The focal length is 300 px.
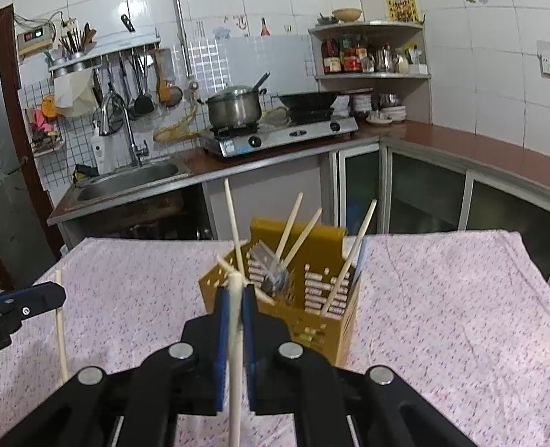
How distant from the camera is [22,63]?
93.9cm

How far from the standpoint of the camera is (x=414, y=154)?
48.96 inches

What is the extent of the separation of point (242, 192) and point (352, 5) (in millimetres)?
1701

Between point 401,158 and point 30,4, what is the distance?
84.65 inches

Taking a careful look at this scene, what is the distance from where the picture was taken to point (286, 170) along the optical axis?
4.233ft

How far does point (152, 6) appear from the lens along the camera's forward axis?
3.839 ft

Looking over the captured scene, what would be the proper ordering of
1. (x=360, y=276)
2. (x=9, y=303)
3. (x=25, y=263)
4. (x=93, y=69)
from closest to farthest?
1. (x=9, y=303)
2. (x=360, y=276)
3. (x=93, y=69)
4. (x=25, y=263)

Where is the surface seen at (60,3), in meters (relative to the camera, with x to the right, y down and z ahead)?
(-1.084, -1.184, 0.910)

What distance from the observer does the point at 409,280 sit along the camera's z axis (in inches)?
17.62

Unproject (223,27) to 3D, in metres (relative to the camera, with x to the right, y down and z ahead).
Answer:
(-0.253, -1.118, 1.393)

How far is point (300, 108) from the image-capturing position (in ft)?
4.598

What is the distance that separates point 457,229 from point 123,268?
4.229 feet

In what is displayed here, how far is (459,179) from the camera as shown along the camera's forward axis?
1067mm

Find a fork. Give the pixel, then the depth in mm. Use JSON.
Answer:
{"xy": [271, 268], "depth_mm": 272}

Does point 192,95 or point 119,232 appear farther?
point 192,95

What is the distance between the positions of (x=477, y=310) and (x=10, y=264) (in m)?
2.181

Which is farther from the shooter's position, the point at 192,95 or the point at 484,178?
the point at 192,95

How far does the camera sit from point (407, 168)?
1356 mm
